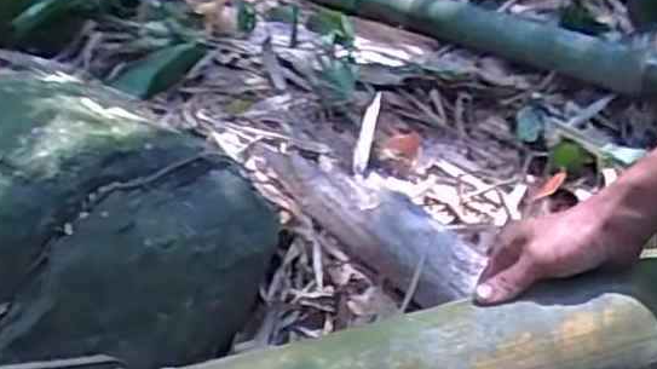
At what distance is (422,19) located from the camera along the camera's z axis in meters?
1.449

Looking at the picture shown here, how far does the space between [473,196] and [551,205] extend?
0.122 meters

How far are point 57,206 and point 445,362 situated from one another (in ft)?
1.544

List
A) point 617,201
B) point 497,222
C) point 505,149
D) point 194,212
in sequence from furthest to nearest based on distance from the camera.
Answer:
point 505,149
point 497,222
point 194,212
point 617,201

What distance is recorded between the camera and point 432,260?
929 millimetres

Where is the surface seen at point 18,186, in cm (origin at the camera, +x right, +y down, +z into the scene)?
(-33.8, 0.3, 77.5)

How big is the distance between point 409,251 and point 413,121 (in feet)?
1.236

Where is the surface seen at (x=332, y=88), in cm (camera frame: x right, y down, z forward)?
(0.6, -16.8, 127.3)

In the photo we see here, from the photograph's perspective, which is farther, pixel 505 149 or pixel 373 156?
pixel 505 149

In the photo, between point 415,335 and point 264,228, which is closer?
point 415,335

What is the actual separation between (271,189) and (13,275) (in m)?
0.362

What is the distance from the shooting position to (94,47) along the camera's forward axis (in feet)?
4.483

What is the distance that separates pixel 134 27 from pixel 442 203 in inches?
28.54

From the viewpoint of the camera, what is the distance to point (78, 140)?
0.833 m

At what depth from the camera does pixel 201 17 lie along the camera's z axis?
144.2 centimetres

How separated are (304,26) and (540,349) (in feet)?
3.459

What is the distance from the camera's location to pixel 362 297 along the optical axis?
0.961m

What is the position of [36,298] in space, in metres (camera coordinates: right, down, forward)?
(-0.320, 0.125, 0.780)

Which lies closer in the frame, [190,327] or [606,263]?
[606,263]

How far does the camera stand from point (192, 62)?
135.9 centimetres

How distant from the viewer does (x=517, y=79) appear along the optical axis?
1.297 m

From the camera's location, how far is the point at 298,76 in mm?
1342

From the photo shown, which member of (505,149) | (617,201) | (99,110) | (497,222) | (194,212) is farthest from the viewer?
(505,149)
